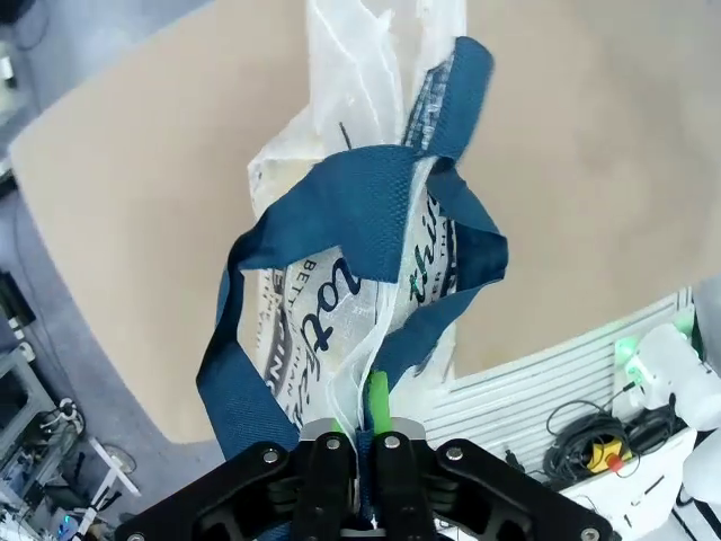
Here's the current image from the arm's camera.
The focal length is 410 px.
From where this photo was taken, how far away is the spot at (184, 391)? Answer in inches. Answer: 20.8 inches
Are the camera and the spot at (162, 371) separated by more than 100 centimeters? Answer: No
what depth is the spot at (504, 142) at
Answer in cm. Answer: 45.4 centimeters
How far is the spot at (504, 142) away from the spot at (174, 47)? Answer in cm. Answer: 39.2 centimeters
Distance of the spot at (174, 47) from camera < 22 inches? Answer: Yes
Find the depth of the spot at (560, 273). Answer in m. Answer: 0.528 meters
